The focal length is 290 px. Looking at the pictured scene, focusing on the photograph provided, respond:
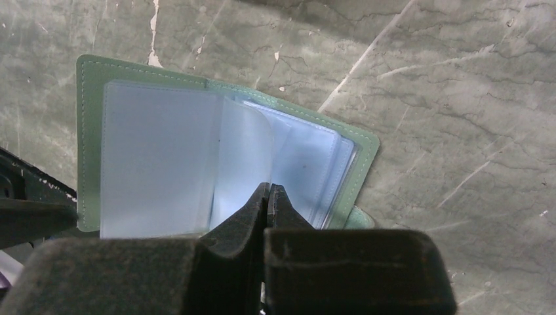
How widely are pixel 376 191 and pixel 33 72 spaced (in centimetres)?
27.8

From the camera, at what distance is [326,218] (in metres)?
0.163

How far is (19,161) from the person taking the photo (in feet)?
0.886

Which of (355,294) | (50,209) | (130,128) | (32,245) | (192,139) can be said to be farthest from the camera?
(32,245)

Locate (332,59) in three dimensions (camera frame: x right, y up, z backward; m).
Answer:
(0.025, 0.048, -0.142)

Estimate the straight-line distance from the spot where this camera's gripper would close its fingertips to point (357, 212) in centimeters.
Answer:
5.0

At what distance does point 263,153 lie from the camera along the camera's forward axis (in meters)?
0.164

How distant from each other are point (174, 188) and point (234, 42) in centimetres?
8.9

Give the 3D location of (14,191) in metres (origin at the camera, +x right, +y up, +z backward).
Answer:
(-0.258, -0.034, -0.270)

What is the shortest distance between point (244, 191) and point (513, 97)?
0.142 m

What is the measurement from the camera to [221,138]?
172 mm

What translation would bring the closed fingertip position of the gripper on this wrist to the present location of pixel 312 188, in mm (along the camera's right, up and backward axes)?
(22, 0, -11)

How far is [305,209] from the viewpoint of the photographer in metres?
0.165

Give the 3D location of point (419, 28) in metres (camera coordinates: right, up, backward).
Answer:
(0.061, 0.057, -0.126)

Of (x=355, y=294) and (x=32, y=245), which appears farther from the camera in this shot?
(x=32, y=245)

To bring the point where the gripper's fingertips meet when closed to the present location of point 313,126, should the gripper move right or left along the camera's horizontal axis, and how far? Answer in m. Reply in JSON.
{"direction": "right", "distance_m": 0.022}

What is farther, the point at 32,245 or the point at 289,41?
the point at 32,245

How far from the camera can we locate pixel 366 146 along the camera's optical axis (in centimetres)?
14.7

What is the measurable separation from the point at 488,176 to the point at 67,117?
290 mm

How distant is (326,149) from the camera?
15.2cm

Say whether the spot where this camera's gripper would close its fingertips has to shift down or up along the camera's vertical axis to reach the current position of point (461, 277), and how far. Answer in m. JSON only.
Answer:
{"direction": "down", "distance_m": 0.045}

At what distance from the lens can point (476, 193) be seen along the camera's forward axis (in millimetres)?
135

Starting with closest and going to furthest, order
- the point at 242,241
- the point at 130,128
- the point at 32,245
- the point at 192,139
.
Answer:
the point at 242,241 → the point at 130,128 → the point at 192,139 → the point at 32,245

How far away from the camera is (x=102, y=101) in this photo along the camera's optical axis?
0.405 feet

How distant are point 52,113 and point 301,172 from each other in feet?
0.721

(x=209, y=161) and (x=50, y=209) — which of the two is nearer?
(x=50, y=209)

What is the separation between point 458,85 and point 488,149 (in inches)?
1.28
